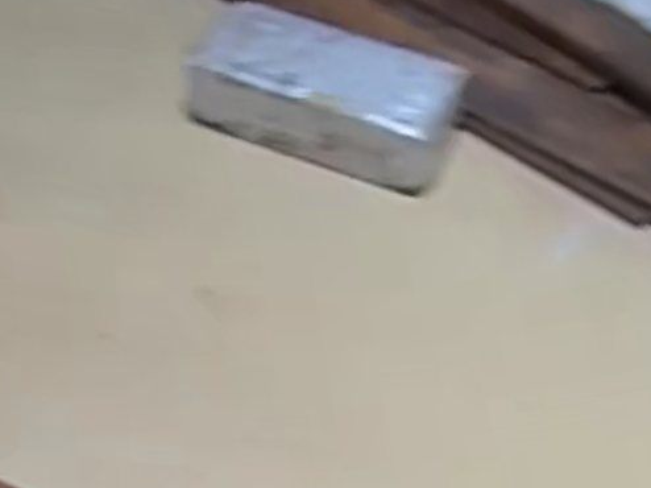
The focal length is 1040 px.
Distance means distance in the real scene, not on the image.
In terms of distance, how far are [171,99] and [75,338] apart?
214 millimetres

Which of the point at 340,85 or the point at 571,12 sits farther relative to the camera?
the point at 571,12

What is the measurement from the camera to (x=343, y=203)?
835mm

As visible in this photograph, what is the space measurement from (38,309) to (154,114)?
0.20 metres

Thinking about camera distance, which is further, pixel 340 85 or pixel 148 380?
pixel 148 380

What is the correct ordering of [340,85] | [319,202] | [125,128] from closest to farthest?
[340,85], [319,202], [125,128]

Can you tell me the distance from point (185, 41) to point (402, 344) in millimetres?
317

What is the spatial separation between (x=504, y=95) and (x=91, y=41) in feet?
1.32

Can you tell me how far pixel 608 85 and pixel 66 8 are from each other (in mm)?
519

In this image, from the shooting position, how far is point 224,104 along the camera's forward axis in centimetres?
82.3

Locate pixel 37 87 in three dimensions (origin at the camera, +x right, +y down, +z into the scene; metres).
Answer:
(-0.262, -0.142, 0.929)

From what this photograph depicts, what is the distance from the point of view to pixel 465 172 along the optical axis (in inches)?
31.70

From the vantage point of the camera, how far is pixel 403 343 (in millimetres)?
860

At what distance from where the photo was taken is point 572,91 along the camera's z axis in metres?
0.89

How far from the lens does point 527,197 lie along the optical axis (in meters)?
0.82

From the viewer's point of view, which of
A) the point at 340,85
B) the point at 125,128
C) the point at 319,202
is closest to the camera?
the point at 340,85

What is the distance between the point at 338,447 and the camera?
880 millimetres

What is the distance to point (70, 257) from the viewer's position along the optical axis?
2.692 ft

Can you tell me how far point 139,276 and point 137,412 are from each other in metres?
0.12

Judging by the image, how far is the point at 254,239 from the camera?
0.90 meters

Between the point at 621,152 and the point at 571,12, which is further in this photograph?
the point at 571,12

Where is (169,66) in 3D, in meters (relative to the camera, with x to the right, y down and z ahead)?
(-0.132, -0.150, 0.865)

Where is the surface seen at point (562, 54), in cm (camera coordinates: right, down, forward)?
(20.5, -16.4, 90.3)
